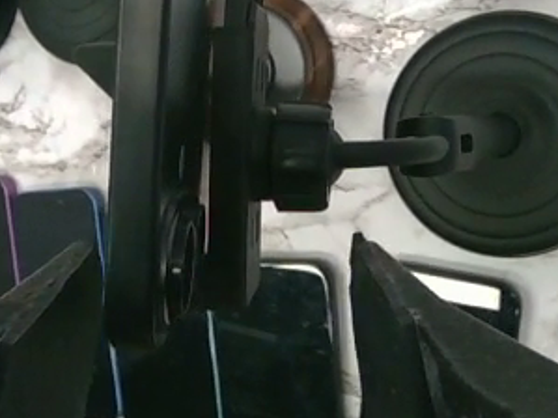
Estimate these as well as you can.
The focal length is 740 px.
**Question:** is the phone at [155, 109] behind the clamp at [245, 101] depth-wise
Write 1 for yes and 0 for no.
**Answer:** 0

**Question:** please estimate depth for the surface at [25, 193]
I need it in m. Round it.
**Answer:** 0.46 m.

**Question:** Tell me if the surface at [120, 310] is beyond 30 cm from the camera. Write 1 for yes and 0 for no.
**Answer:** 0

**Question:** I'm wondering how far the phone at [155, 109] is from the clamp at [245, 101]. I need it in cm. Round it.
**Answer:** Straight line: 4 cm.

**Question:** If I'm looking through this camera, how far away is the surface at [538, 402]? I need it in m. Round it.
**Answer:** Roughly 0.07 m.

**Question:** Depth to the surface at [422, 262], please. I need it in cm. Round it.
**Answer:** The surface at [422, 262] sits about 37 cm away.

